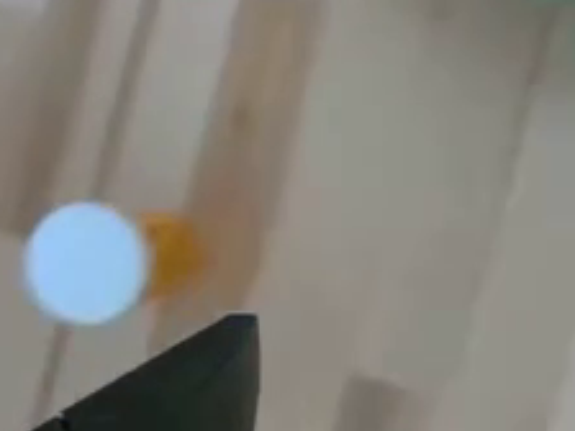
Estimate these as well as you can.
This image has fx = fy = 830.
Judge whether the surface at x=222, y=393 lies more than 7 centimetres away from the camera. yes
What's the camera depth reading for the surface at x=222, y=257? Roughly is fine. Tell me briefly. Roughly 38 centimetres.
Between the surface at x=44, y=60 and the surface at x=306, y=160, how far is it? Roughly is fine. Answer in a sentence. It comes to 13 centimetres.
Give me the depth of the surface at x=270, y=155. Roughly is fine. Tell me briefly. Maybe 37 centimetres.
